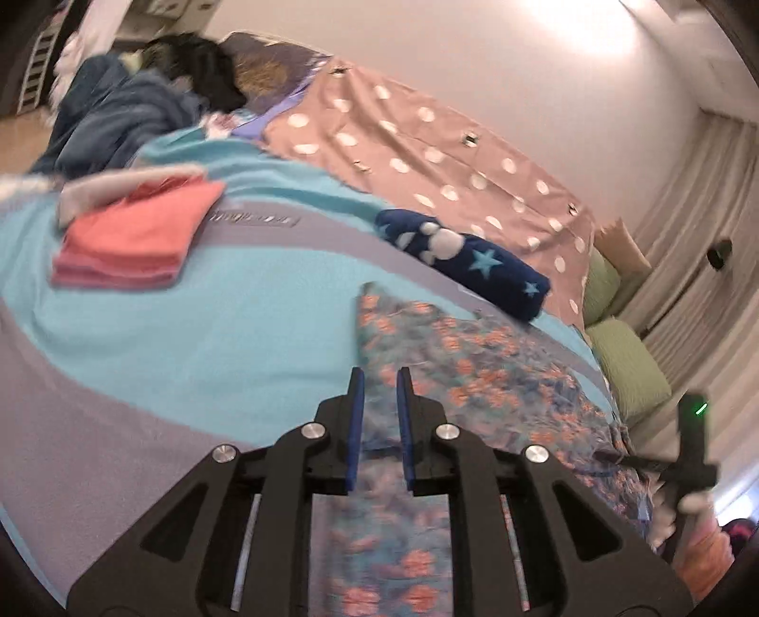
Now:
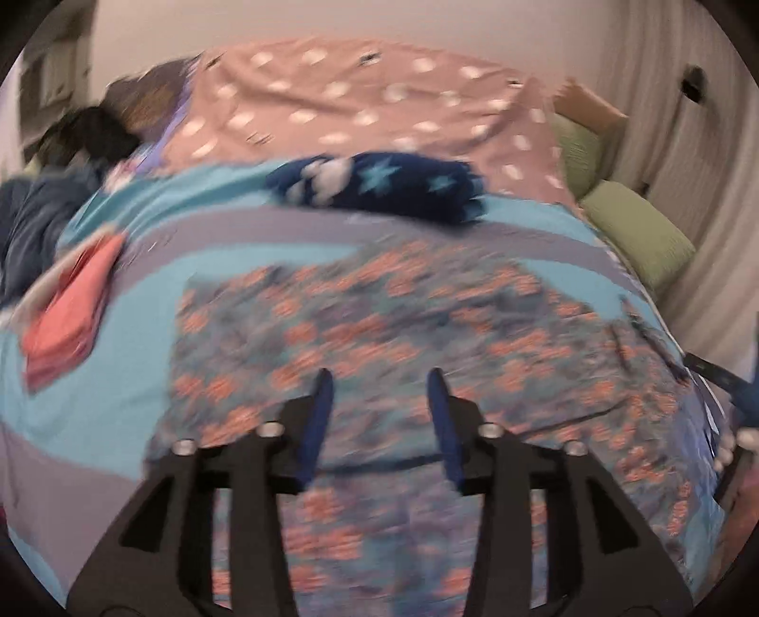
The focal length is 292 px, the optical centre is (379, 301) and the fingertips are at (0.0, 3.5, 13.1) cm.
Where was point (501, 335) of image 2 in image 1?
[556, 408]
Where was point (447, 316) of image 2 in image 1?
[536, 385]
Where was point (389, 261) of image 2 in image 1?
[500, 334]
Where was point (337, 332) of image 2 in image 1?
[484, 374]
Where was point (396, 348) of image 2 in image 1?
[511, 397]
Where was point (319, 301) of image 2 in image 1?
[472, 347]
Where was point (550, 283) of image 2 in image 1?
[580, 385]
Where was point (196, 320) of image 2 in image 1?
[386, 324]
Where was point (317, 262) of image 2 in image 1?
[453, 315]
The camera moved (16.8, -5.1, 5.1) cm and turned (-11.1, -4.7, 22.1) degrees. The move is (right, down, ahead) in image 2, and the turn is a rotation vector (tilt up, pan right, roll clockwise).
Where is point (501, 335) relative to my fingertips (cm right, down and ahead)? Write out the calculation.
In image 1: (556, 408)
Lens distortion: too large to triangulate
Estimated depth ≈ 24.6 cm
Right of the camera ≈ 10.9 cm
Down from the camera ≈ 3.1 cm
From the fingertips = (right, down, depth) - fingertips = (10.9, 3.1, 24.6) - (0.0, 3.5, 13.1) = (10.9, -0.4, 11.5) cm
Would closing now pinch that exact spot? no
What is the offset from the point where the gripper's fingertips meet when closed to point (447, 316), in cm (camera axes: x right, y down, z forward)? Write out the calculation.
In image 1: (536, 385)
Lens distortion: too large to triangulate
Estimated depth ≈ 25.1 cm
Right of the camera = (x - centre x) * depth / focal length = (447 - 379) * 25.1 / 292 = 5.8 cm
Down from the camera = (y - centre y) * depth / focal length = (316 - 301) * 25.1 / 292 = 1.3 cm
From the fingertips = (right, down, depth) - fingertips = (5.8, 1.3, 25.1) - (0.0, 3.5, 13.1) = (5.8, -2.2, 12.0) cm
Would closing now pinch that exact spot? no
